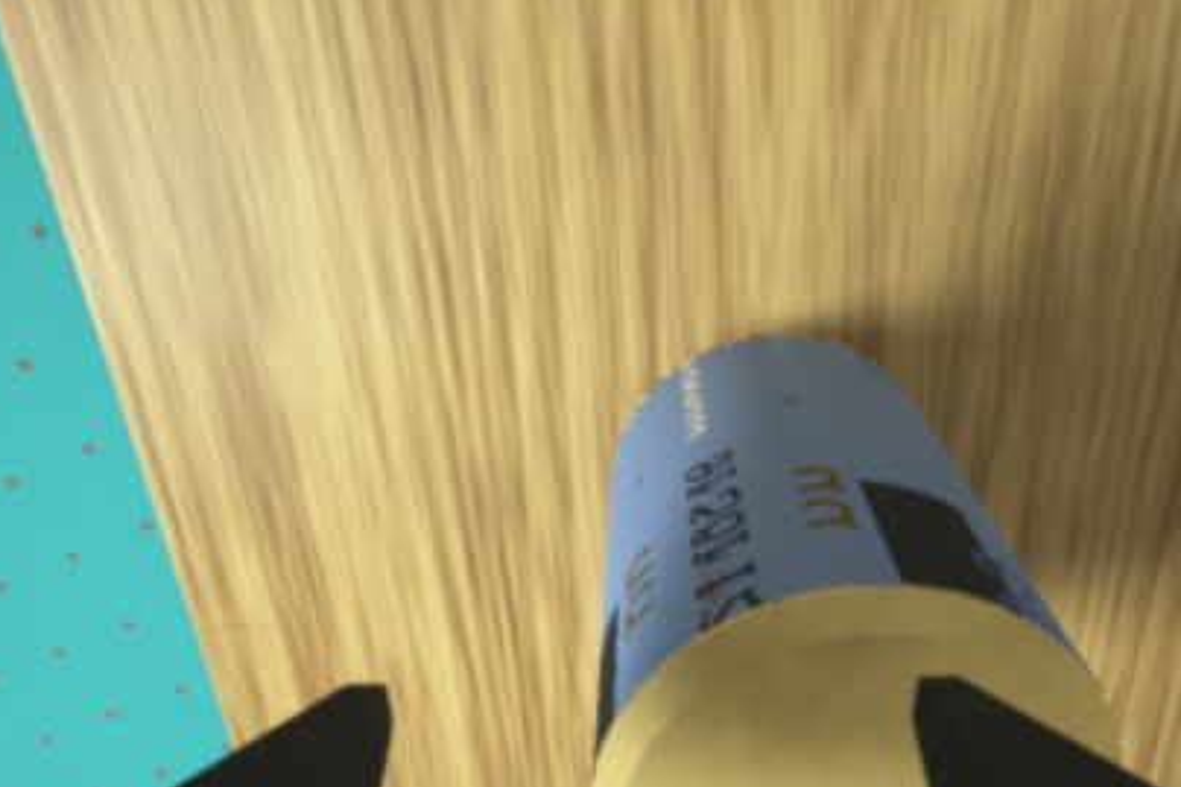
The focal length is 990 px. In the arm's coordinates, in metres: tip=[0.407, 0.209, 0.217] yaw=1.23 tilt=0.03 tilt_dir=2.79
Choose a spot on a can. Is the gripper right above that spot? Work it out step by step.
Can: at (799, 662)
Going straight down, the gripper lands at: (647, 360)
Error right in the picture ~ 0.018 m
Error up in the picture ~ -0.001 m
Picture right, in the arm's axes = (cos(yaw), sin(yaw)) = (cos(1.23), sin(1.23)) = (0.334, 0.942)
Picture up, in the arm's axes = (-sin(yaw), cos(yaw)) = (-0.942, 0.334)
Move = error right * picture right + error up * picture up = 0.018 * (0.334, 0.942) + (-0.001) * (-0.942, 0.334) = (0.007, 0.017) m
Goal = tip + move = (0.407, 0.209) + (0.007, 0.017) = (0.414, 0.226) m
Distance to move = sqrt(0.007**2 + 0.017**2) = 0.018 m
Lined up (within 0.02 m)? 0.018 < 0.02, so yes
